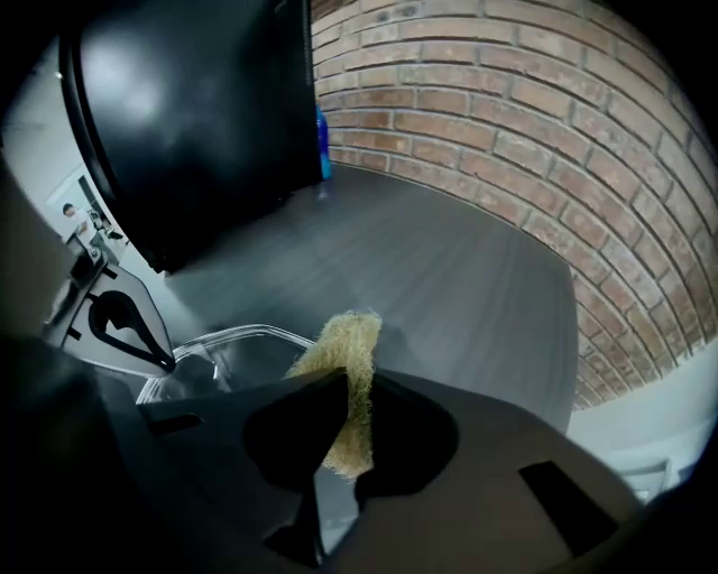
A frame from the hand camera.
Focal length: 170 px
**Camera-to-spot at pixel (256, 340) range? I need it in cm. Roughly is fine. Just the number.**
14

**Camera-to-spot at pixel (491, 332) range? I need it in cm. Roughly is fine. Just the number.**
14

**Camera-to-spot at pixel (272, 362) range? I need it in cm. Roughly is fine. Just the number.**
13

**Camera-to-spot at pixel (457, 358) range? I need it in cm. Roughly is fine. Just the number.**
13

